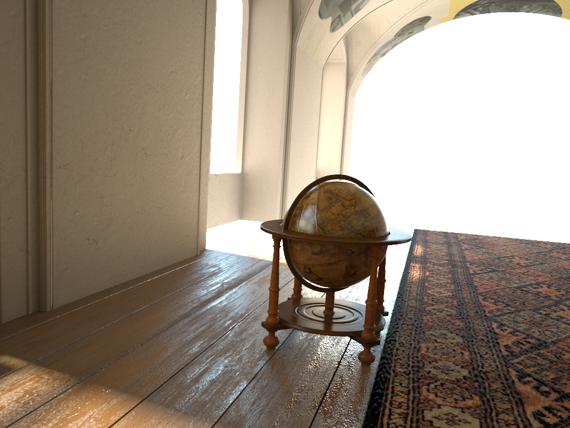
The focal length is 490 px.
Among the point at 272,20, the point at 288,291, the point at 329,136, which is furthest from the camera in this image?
the point at 329,136

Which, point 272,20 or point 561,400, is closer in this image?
point 561,400

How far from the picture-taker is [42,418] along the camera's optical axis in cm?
281

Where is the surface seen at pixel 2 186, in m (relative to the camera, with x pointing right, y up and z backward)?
(-2.35, 0.31, -4.11)

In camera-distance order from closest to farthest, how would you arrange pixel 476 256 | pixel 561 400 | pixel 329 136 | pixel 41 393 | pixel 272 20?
pixel 41 393 < pixel 561 400 < pixel 476 256 < pixel 272 20 < pixel 329 136

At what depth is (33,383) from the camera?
3211 mm

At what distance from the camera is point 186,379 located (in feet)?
11.2

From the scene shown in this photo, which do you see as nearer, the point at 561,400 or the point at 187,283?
the point at 561,400

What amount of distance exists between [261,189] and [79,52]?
23.7 feet

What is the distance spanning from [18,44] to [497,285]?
6.13 m

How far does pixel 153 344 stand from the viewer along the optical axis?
3986mm

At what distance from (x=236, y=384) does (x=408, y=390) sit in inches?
46.4

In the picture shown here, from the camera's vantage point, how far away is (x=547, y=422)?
3062 millimetres

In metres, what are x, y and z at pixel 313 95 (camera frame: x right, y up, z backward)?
(0.78, 3.57, -13.68)

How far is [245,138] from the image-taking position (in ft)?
38.5

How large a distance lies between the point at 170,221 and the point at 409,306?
10.9 feet

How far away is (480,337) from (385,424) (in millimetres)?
2010

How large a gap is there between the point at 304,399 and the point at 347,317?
1130 millimetres

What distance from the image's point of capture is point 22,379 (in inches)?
128

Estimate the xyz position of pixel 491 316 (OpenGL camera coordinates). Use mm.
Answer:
(2176, -979, -5206)

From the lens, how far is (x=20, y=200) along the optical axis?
14.1 feet

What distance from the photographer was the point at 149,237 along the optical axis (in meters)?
6.22
